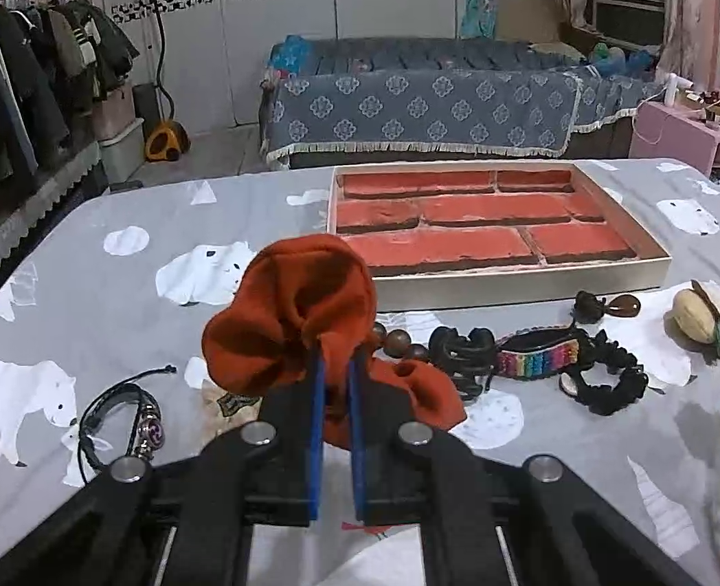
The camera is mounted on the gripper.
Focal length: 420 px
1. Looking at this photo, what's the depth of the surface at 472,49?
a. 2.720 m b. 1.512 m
a. 2.720 m
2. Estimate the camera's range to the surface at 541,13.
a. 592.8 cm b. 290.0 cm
b. 290.0 cm
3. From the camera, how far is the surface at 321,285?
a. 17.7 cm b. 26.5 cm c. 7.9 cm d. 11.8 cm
d. 11.8 cm
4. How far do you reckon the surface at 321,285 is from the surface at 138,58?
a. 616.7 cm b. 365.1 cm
b. 365.1 cm
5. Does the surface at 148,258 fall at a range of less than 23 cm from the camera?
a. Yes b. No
b. No
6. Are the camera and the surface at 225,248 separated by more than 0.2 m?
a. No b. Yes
b. Yes
